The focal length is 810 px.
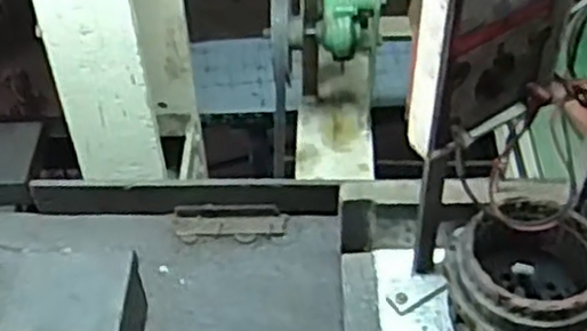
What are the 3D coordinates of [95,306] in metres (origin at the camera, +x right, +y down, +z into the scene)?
(-0.161, 0.114, 0.655)

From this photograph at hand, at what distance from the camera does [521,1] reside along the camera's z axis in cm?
55.4

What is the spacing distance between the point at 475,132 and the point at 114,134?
516mm

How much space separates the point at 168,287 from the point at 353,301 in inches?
7.96

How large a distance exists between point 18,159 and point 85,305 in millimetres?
604

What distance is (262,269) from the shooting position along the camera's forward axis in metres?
0.877

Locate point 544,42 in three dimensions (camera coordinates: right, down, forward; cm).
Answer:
(18.2, -9.0, 59.6)

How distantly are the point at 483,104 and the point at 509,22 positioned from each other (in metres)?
0.069

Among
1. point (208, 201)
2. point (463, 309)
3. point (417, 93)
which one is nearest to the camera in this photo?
point (417, 93)

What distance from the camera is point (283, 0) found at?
91.9 centimetres

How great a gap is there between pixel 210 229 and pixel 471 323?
32.8 centimetres

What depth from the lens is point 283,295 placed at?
0.853m

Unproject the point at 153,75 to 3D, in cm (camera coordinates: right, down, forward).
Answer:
(-22.8, -14.6, 131.0)

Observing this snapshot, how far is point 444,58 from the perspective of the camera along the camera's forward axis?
53.0 centimetres

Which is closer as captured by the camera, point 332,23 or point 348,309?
point 348,309

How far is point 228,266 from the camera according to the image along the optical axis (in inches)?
34.82

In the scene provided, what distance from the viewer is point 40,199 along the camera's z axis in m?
0.895

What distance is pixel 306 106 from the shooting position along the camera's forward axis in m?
1.148

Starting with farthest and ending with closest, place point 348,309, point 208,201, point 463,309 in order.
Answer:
1. point 208,201
2. point 348,309
3. point 463,309

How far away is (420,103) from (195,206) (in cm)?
40.2

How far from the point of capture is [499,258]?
0.789 m

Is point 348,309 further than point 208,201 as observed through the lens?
No
